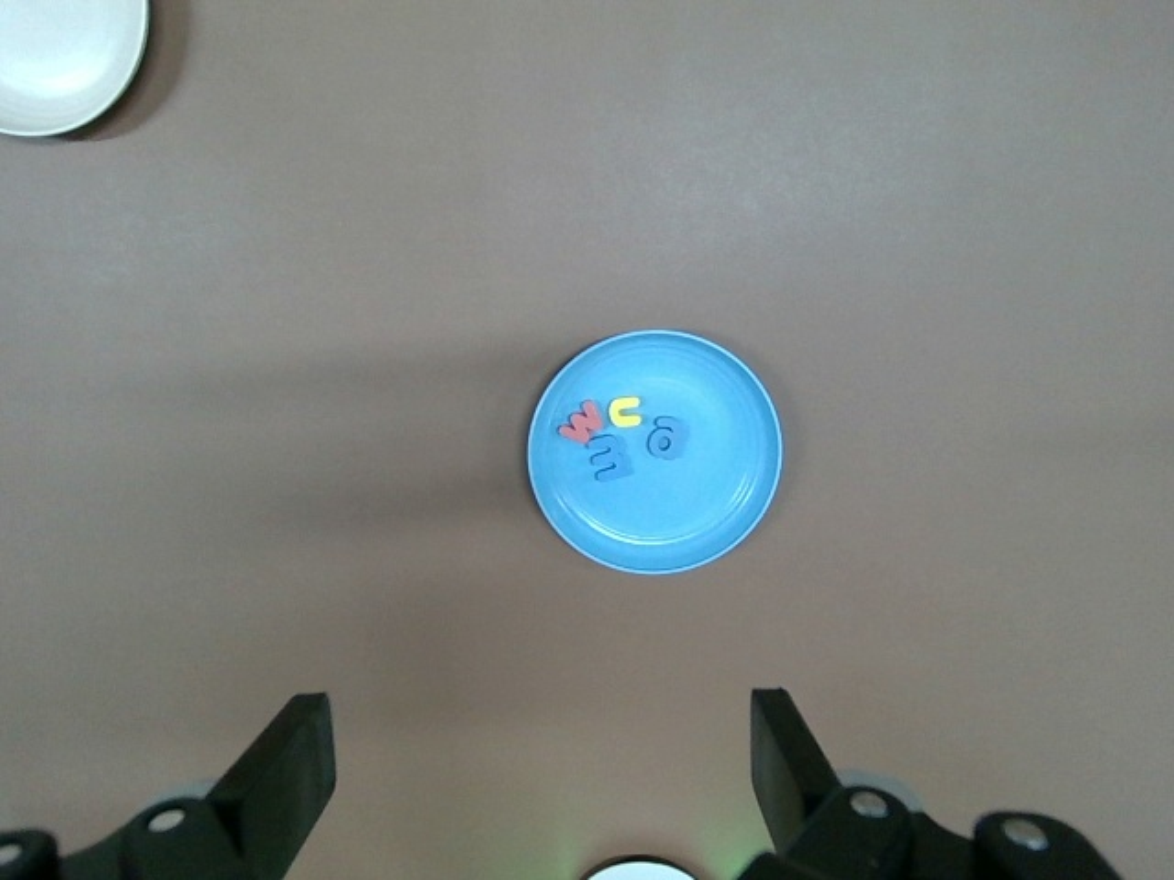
Question: the blue plate @ (x=653, y=429) how wide
Answer: Around 19.7 centimeters

